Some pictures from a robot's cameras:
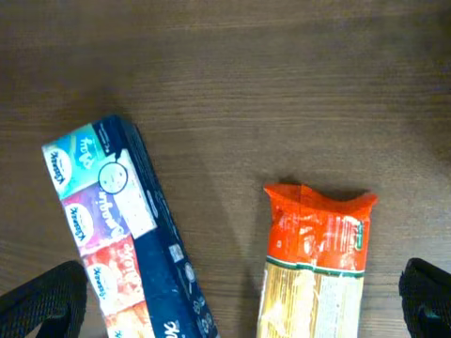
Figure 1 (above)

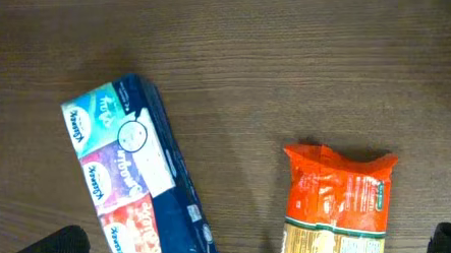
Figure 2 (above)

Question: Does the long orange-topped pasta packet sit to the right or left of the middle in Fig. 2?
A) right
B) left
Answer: A) right

